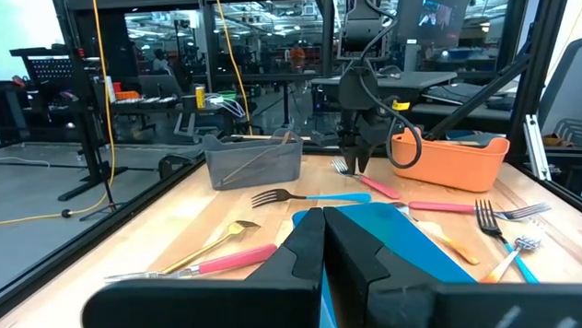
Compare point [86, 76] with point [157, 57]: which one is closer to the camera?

point [86, 76]

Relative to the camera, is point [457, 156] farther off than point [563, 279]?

Yes.

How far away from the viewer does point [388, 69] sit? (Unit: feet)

4.0

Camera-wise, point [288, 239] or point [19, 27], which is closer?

point [288, 239]

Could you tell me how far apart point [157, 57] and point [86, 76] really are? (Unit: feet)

5.7

